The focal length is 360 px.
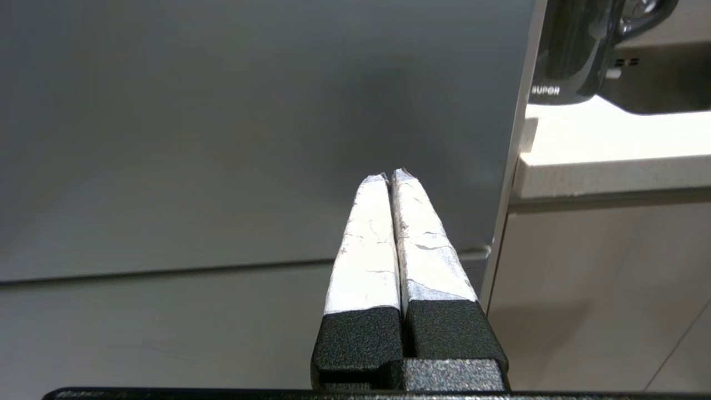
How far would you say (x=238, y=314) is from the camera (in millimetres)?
362

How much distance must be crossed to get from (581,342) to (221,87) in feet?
2.034

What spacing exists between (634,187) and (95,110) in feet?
1.625

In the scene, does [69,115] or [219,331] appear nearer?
[69,115]

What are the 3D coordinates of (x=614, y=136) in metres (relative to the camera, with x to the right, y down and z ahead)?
(0.286, -0.077, 0.395)

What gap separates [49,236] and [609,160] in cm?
52.5

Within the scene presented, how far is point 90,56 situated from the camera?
0.733 ft

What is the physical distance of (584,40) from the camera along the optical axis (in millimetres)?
438

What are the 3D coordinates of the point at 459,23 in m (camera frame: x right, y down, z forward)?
(0.064, -0.115, 0.224)

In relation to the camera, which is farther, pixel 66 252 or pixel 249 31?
pixel 66 252

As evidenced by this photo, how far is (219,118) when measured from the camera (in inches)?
9.87

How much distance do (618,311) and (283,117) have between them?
55.3 centimetres

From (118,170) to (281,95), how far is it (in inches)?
5.54

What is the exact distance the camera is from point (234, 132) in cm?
25.7

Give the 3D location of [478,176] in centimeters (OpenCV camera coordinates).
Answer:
(9.7, -2.3, 28.8)

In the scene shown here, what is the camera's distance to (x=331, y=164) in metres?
0.275

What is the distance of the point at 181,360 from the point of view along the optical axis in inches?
15.89

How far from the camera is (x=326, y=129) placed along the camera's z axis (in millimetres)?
259

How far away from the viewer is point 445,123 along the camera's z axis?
26.1 cm

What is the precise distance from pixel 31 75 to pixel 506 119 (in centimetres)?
32.1

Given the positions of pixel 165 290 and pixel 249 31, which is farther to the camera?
pixel 165 290

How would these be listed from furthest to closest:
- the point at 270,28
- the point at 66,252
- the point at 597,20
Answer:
the point at 597,20
the point at 66,252
the point at 270,28

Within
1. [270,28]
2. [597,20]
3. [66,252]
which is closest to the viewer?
[270,28]
